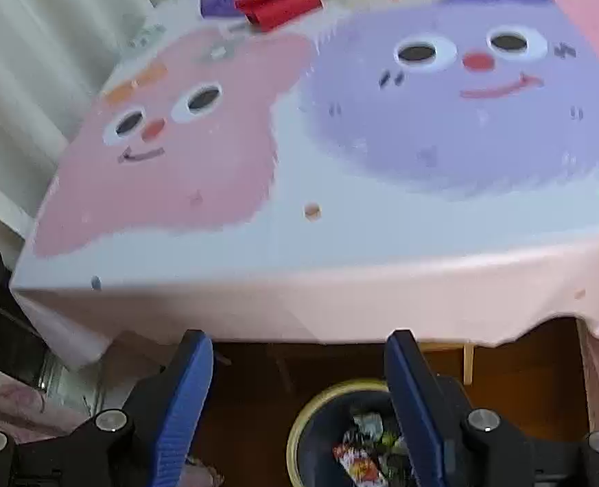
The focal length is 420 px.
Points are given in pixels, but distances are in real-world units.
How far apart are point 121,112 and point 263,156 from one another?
285 millimetres

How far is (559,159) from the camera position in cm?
29.5

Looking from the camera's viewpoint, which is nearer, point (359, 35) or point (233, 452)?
point (359, 35)

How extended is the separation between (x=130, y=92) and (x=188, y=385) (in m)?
0.58

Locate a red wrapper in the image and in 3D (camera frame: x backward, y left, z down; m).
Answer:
[278, 2], at (-0.507, 0.029, -0.327)

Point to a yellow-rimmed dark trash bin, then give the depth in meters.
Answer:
[353,453], 0.719 meters

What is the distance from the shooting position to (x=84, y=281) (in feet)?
1.30

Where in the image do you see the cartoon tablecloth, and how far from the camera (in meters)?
(380, 151), 0.359 meters

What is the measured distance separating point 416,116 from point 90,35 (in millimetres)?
631

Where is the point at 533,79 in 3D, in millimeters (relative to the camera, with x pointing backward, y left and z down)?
(-347, -231, -159)

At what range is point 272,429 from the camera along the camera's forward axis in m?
0.88

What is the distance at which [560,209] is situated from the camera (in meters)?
0.27

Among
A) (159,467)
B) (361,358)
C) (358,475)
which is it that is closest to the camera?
(159,467)

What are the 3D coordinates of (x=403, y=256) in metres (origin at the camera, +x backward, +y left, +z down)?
(-0.302, -0.076, 0.009)

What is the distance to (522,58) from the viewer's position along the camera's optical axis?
365mm

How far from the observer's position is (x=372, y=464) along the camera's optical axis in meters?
0.70

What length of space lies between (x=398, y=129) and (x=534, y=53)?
0.19 metres

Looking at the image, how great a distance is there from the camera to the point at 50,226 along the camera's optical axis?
1.528 feet

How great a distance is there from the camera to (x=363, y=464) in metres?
0.71

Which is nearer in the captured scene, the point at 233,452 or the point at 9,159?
the point at 9,159
